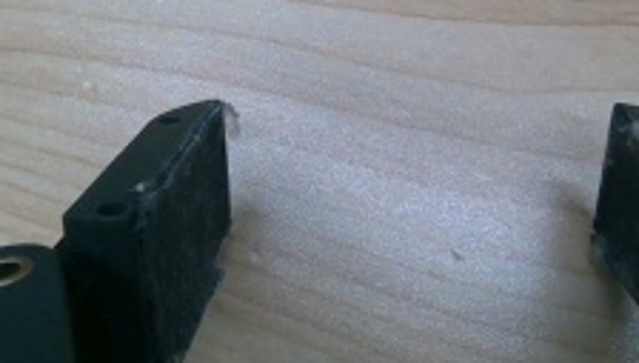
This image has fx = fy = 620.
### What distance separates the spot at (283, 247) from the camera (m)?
Looks like 0.103 meters.

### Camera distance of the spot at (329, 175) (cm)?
Looks like 10.8 centimeters.

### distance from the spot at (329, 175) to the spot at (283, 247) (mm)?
Approximately 15 millimeters.

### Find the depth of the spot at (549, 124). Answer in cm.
10.9 centimeters, roughly.

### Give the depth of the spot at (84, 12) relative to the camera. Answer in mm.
Roughly 125 millimeters from the viewpoint.

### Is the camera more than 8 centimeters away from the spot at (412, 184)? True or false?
true

